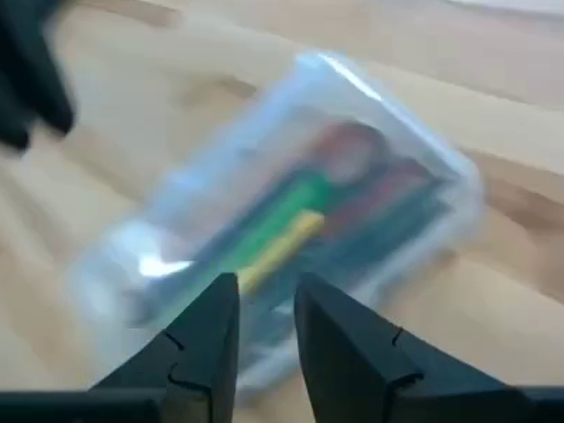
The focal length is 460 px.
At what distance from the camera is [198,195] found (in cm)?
31.3

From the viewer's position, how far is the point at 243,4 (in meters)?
0.380

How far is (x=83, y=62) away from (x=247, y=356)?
345 mm

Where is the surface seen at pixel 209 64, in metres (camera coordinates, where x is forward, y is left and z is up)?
(0.367, 0.059, 0.117)

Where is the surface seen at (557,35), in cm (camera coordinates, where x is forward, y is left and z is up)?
(26.4, -14.6, 9.4)

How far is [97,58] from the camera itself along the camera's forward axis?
1.425 feet

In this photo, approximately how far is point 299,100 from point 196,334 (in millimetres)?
260

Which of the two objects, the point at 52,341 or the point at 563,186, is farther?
the point at 52,341

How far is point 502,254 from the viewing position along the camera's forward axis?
0.228m

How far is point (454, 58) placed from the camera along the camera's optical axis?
0.282 m

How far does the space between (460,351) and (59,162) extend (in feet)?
1.130

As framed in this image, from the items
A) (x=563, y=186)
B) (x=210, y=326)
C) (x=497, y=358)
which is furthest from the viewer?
(x=563, y=186)

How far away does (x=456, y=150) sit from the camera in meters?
0.258

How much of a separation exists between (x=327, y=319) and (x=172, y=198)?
255 millimetres

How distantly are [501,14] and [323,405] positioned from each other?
273mm

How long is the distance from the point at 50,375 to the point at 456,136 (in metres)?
0.298

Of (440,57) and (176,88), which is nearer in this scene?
(440,57)

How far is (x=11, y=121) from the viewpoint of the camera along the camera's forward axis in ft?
0.346

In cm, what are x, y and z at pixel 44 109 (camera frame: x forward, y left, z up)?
(11.2, 6.1, 2.6)

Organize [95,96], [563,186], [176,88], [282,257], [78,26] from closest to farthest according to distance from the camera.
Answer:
[563,186], [282,257], [176,88], [95,96], [78,26]

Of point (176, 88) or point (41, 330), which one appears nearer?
point (41, 330)

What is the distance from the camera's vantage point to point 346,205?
0.268 m

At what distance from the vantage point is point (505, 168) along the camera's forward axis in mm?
244
